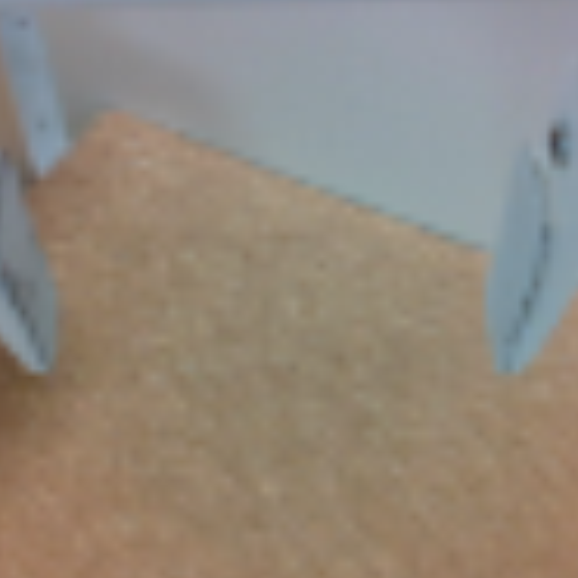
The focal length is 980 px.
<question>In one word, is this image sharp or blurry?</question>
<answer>Blurry</answer>
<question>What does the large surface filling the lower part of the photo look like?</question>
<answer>A plain, tan-brown surface</answer>
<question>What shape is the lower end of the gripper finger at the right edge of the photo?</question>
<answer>It tapers to a narrow, rounded tip.</answer>
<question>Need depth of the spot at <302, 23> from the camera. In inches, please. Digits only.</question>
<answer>20.4</answer>
